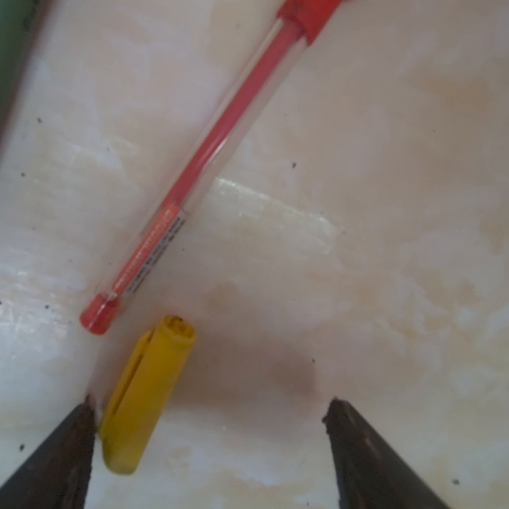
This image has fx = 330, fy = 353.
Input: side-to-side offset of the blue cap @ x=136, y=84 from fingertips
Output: not in this picture
